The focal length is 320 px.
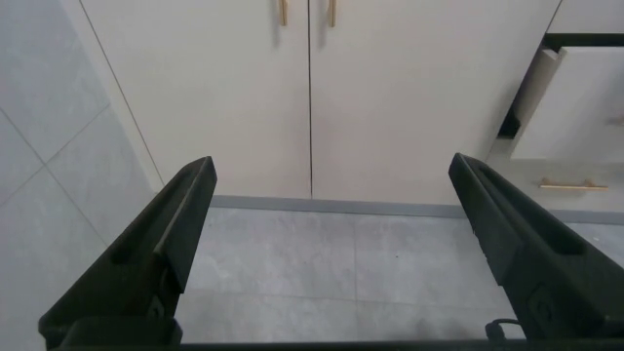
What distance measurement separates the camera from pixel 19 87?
1.626ft

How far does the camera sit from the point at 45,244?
0.549 metres

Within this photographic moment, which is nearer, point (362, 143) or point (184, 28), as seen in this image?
point (184, 28)

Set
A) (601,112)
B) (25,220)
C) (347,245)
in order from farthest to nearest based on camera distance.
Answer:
1. (347,245)
2. (601,112)
3. (25,220)

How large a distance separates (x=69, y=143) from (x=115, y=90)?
0.494 feet

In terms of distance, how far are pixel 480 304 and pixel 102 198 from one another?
0.909m

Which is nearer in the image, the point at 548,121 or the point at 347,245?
the point at 548,121

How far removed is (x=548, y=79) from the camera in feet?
1.875

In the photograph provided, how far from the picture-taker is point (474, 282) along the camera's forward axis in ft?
2.646

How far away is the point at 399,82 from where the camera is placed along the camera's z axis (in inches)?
24.37

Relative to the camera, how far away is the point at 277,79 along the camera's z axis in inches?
24.86

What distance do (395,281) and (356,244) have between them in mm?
147

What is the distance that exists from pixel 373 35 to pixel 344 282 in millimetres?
579

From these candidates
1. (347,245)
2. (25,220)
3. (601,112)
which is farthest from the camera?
(347,245)

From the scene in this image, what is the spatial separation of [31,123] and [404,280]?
0.840m

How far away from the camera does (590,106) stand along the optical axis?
24.25 inches

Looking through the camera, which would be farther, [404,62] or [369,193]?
[369,193]

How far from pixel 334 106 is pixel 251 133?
0.663ft

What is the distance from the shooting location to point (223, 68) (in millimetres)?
622

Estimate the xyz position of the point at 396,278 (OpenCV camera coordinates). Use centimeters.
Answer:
(22.6, 25.6, 81.9)

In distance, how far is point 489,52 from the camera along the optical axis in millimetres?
567

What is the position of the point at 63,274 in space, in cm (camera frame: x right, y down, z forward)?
(-46.0, 17.8, 58.9)

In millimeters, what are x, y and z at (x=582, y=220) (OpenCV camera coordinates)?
(806, 122, 917)
